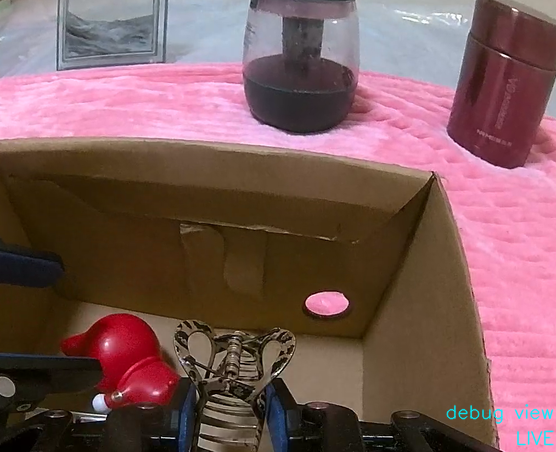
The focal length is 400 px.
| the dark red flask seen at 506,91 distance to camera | 0.39 m. |
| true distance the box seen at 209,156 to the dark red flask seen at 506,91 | 0.38 m. |
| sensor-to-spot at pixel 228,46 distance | 0.67 m. |
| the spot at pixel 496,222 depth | 0.35 m. |
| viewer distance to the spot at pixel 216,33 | 0.74 m. |
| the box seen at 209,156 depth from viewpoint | 0.16 m. |
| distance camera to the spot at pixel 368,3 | 1.02 m. |
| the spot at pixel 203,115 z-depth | 0.45 m. |
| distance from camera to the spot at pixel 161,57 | 0.61 m. |
